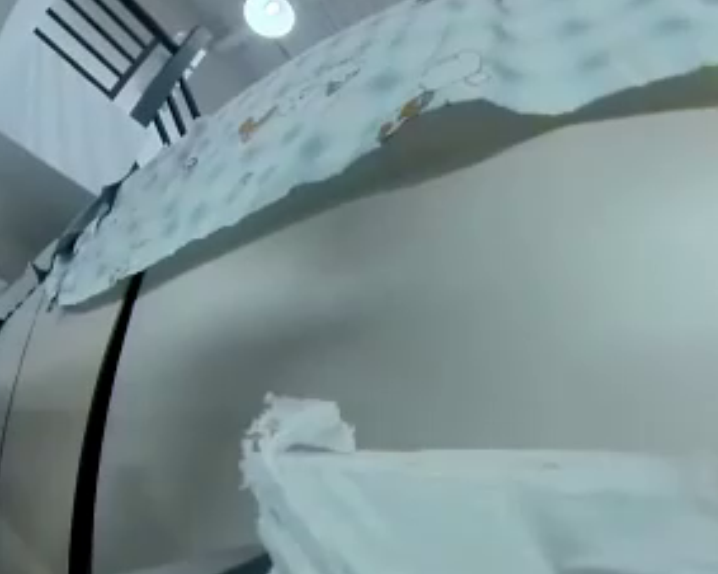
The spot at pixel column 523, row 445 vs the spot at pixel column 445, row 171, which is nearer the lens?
spot at pixel column 523, row 445
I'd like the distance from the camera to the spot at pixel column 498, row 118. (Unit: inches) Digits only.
12.0
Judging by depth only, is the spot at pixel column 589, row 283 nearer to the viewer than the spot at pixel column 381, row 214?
Yes.
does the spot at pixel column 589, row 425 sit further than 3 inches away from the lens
Yes.
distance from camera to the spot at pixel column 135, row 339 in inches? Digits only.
23.1
